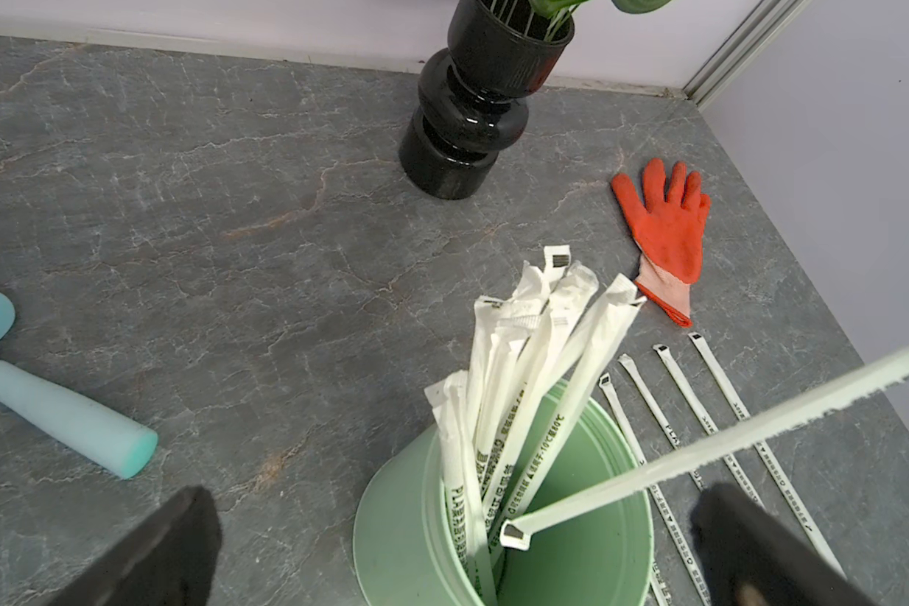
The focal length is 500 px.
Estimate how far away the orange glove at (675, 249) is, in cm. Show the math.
Real size ≈ 19.0 cm
Opposite edges: (652, 159), (690, 308)
Apparent size = √((690 - 652)² + (308 - 159)²) = 154 px
Depth = focal length × real size / apparent size = 500 × 19.0 / 154 = 61.7 cm
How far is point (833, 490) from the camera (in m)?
0.479
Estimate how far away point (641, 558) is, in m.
0.203
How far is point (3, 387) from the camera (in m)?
0.272
